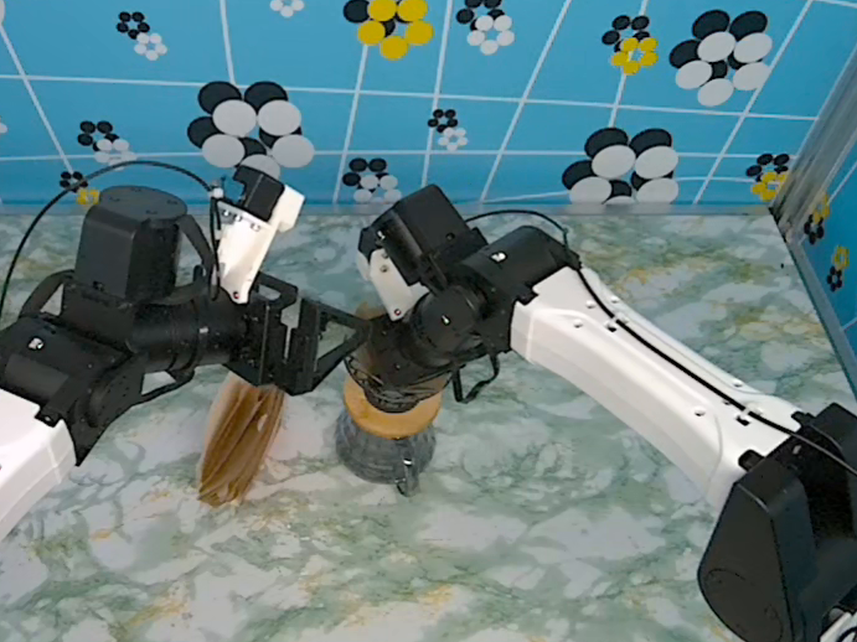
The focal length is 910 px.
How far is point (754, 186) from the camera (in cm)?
124.2
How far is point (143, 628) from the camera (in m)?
0.882
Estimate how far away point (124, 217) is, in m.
0.555
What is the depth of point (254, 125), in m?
1.173
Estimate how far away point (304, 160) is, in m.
1.221
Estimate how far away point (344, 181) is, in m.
1.247
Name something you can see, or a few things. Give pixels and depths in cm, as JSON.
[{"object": "round wooden dripper holder", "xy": [392, 425], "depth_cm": 90.4}, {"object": "clear glass carafe", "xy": [399, 461], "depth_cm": 89.9}]
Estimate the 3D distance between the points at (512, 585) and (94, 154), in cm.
73.9
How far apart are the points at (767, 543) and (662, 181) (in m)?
0.839
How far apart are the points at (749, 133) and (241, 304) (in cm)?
83.7
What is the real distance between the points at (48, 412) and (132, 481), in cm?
49.5
